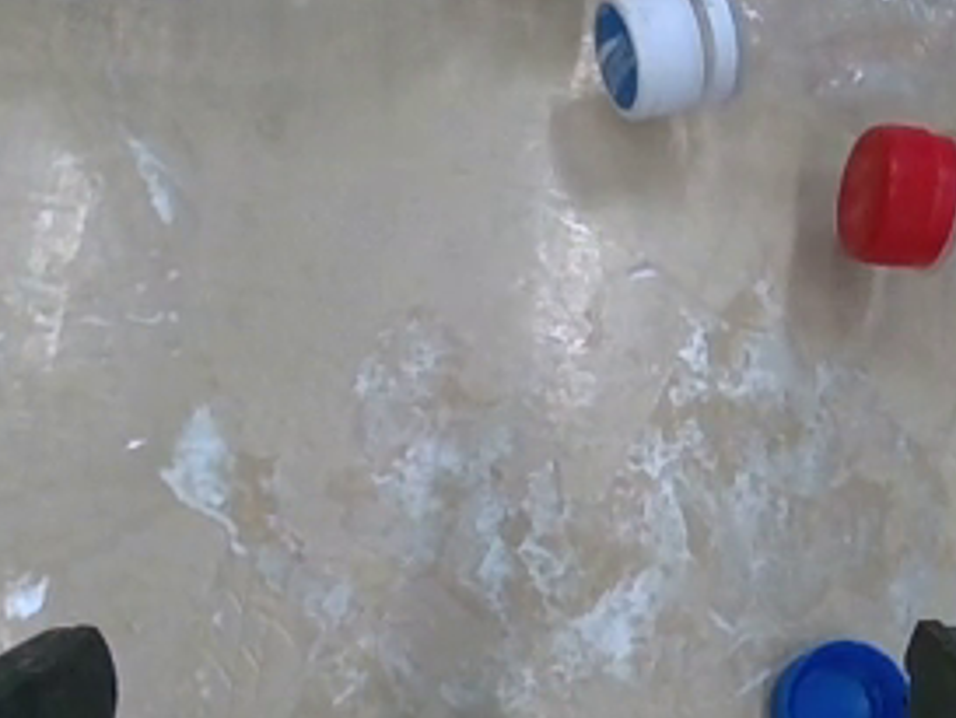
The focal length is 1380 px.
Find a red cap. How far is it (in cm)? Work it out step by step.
Location: (905, 173)
Edge pixels: (901, 127), (901, 264)
Apparent size = 264 - 127 = 137 px
Real size ≈ 3.0 cm
Depth = focal length × real size / apparent size = 1380 × 3.0 / 137 = 30.2 cm
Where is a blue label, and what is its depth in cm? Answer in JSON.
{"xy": [611, 36], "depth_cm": 31.3}
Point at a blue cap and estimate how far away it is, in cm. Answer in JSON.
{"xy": [845, 698], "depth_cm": 32.0}
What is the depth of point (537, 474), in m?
0.324
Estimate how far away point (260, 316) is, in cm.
32.2
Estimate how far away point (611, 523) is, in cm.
32.5
